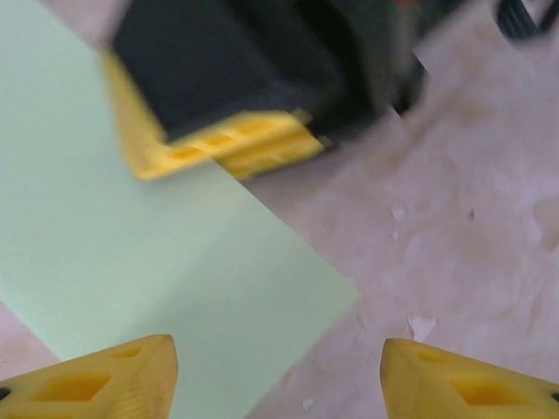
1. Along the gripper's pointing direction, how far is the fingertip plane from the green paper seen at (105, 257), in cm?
About 5.8 cm.
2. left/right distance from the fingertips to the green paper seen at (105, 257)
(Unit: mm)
Left by 72 mm.
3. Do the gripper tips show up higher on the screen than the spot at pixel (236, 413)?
Yes.
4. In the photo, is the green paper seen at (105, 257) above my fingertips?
Yes.
